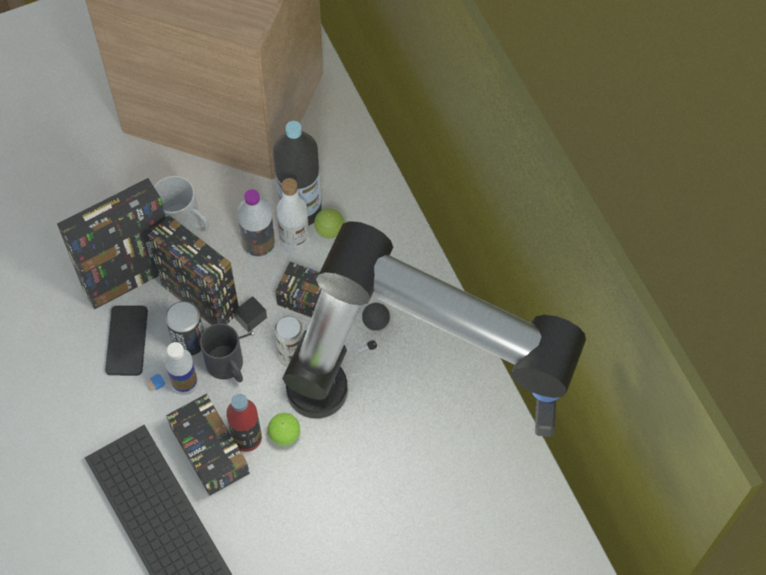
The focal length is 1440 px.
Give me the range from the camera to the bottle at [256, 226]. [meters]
2.86 metres
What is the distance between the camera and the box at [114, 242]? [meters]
2.77 metres
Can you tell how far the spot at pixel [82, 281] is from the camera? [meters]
2.83 metres
